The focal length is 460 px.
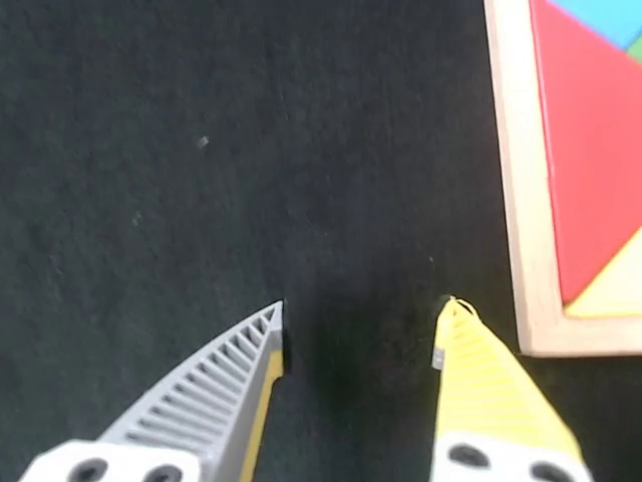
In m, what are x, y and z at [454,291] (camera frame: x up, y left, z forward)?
(-0.017, -0.043, 0.136)

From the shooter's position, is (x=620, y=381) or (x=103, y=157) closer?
(x=620, y=381)

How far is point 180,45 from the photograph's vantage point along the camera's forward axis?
0.500ft

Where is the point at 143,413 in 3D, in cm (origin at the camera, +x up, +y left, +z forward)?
(-3.3, 3.1, 8.6)

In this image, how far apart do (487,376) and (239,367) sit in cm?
5.4

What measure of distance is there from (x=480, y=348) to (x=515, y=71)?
85 mm

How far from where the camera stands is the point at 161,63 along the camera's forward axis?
152 mm

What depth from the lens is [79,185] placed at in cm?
15.1

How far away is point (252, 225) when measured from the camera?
0.14 m

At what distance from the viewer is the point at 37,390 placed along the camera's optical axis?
0.14 meters

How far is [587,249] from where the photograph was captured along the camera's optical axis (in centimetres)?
13.1

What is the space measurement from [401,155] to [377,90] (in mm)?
22

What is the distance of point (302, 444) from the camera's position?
0.14m

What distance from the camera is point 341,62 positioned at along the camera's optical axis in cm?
14.7

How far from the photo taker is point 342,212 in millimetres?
141

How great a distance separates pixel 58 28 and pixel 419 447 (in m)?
0.18

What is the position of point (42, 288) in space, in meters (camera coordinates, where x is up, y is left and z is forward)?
(-0.017, 0.086, 0.148)

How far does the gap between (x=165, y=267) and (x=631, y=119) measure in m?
0.15

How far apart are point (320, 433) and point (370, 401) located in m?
0.02
